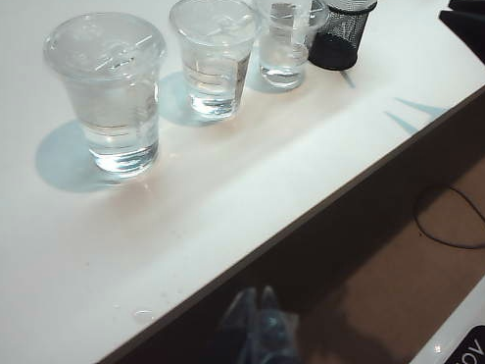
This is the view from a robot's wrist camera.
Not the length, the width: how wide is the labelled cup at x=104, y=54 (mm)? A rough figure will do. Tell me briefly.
Just about 78 millimetres.

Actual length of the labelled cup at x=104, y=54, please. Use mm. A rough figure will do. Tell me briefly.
About 154 millimetres.

